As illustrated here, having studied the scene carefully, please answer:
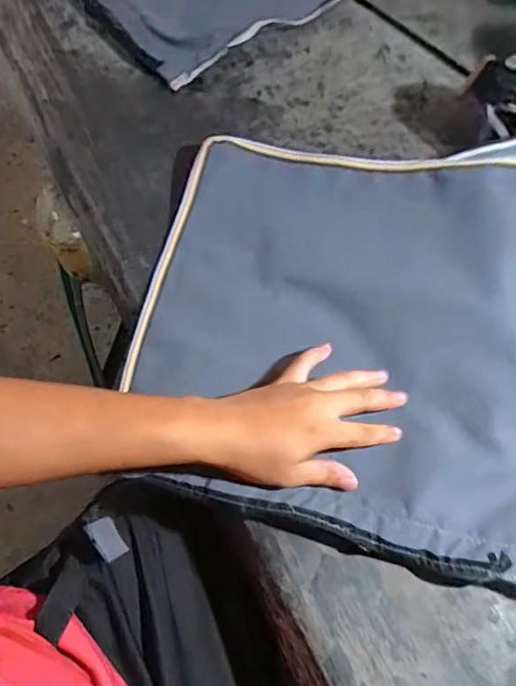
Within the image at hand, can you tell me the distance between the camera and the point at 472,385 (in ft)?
1.470

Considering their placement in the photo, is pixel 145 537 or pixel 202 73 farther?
pixel 202 73

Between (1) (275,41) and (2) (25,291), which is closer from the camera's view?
(1) (275,41)

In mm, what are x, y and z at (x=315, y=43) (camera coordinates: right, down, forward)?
(63, -340, 719)

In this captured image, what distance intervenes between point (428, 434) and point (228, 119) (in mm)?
415

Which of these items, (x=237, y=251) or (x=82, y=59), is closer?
(x=237, y=251)

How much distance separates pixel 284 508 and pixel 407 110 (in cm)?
48.6

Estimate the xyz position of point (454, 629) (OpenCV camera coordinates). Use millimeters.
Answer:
(148, 218, 370)

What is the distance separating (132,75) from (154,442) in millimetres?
487

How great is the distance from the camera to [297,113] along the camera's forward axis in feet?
2.154

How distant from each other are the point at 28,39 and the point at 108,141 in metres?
0.177

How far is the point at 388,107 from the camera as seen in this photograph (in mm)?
664

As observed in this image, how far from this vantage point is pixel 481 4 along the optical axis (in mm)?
670

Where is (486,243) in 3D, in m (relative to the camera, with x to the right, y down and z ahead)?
(0.191, -0.076, 0.489)

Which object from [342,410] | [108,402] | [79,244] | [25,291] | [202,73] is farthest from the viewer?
[25,291]

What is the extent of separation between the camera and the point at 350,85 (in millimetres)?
684

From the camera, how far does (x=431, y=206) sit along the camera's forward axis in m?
0.522

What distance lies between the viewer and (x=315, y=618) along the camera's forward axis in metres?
0.366

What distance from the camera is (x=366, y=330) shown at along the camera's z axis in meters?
0.481

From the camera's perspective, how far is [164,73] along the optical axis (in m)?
0.659

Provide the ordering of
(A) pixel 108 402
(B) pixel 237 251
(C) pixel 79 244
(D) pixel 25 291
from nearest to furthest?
(A) pixel 108 402 < (B) pixel 237 251 < (C) pixel 79 244 < (D) pixel 25 291

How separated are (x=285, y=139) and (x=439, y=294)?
0.263m

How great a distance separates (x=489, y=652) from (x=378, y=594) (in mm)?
88
